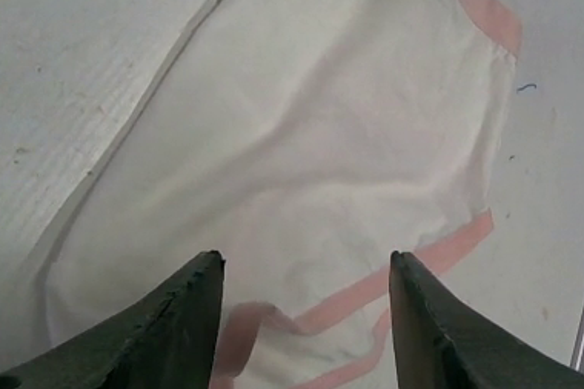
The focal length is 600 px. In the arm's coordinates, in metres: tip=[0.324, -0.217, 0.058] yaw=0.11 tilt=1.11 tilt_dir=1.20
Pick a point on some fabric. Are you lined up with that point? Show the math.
Fabric: at (318, 136)
Spot straight below the gripper: (203, 249)
Offset right in the image ≈ 0.048 m
Offset up in the image ≈ 0.039 m
Image right, in the arm's axes = (cos(yaw), sin(yaw)) = (cos(0.11), sin(0.11)) = (0.994, 0.110)
Image up, in the arm's axes = (-sin(yaw), cos(yaw)) = (-0.110, 0.994)
Move = offset right × image right + offset up × image up = 0.048 × (0.994, 0.110) + 0.039 × (-0.110, 0.994) = (0.043, 0.044) m
Target = tip + move = (0.324, -0.217) + (0.043, 0.044) = (0.367, -0.173) m
Distance to move = √(0.043² + 0.044²) = 0.062 m
Lined up (within 0.02 m)? 0.062 ≥ 0.02, so no
